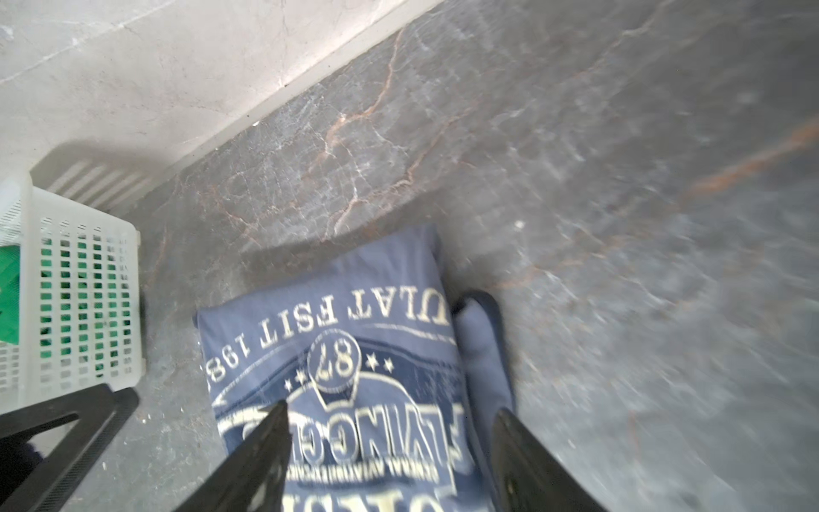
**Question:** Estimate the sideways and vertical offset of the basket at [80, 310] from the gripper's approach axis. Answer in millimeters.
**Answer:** left: 323; down: 94

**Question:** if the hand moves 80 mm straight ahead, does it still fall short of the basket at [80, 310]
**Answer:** yep

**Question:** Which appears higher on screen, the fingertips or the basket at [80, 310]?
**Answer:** the basket at [80, 310]

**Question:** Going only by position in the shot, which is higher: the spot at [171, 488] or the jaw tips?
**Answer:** the jaw tips

